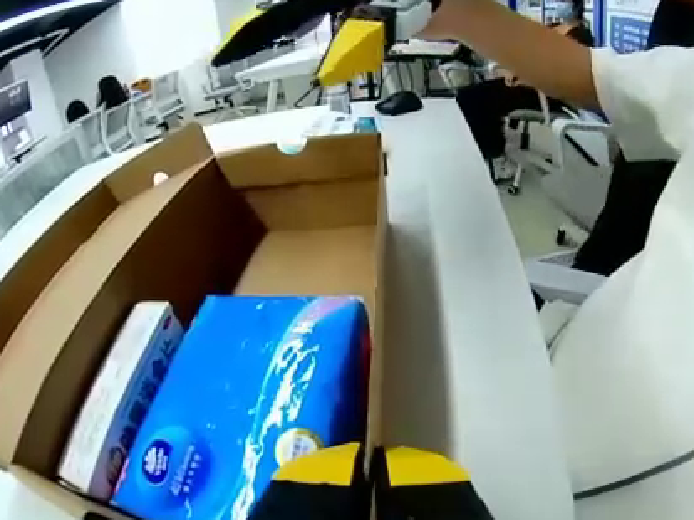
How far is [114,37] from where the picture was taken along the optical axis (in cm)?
339.1

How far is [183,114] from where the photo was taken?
3.94 meters

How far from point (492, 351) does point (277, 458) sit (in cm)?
15.4

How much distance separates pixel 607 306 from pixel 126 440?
1.069 feet

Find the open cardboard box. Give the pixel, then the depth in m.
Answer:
[163, 237], 0.229 m

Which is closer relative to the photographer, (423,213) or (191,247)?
(191,247)

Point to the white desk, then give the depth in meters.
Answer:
(461, 270), 0.275 meters

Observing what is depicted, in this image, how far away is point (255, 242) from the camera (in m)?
0.34

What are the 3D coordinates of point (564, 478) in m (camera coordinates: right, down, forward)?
(0.116, 0.115, 0.136)

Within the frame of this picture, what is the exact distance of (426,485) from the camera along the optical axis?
7.4 cm

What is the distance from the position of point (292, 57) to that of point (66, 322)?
2.54m

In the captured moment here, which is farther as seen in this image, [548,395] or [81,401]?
[548,395]

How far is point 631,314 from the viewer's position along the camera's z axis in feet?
0.61

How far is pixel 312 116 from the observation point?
0.71m

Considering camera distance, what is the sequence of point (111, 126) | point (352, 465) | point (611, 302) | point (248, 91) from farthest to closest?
1. point (248, 91)
2. point (111, 126)
3. point (611, 302)
4. point (352, 465)

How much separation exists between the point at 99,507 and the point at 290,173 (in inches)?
11.16

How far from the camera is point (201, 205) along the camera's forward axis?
279 mm

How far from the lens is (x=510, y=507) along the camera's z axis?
132 mm

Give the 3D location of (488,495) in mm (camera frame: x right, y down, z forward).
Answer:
(72, 119, 140)
